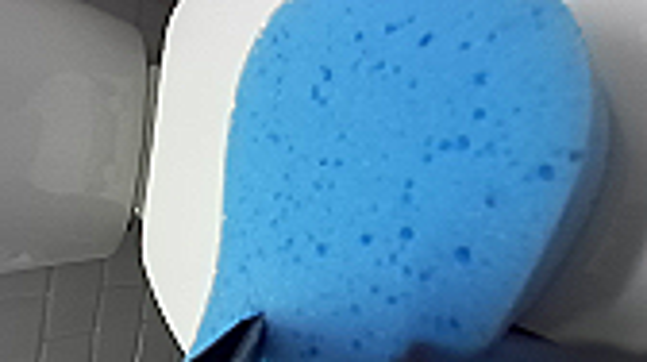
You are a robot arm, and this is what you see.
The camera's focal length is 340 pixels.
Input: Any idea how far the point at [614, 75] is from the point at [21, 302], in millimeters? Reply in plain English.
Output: approx 704 millimeters
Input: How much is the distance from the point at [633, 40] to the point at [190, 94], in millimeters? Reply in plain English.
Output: approx 296 millimeters
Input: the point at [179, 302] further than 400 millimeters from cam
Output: nope
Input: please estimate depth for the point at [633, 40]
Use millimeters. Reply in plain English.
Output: The camera is 95 millimeters from the point at [633, 40].
